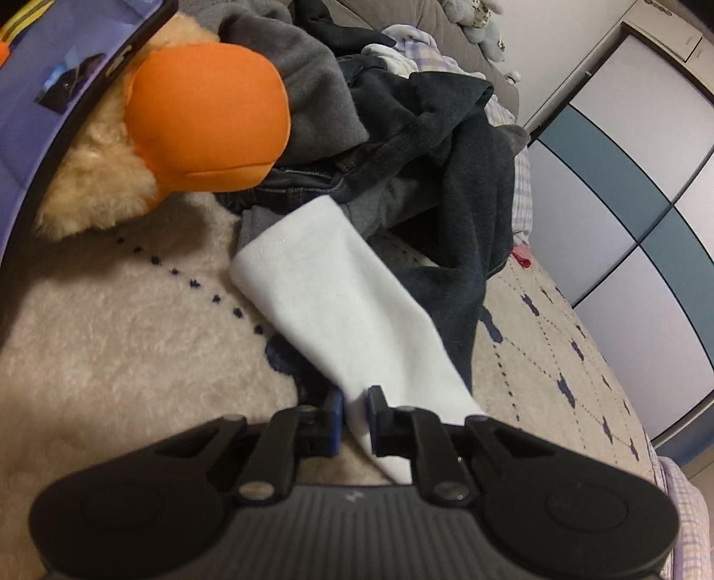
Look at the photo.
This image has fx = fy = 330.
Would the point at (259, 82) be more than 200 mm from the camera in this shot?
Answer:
No
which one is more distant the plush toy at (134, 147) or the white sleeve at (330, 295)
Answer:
The white sleeve
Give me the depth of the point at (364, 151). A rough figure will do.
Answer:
213 mm
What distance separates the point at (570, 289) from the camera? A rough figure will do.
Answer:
1385 mm
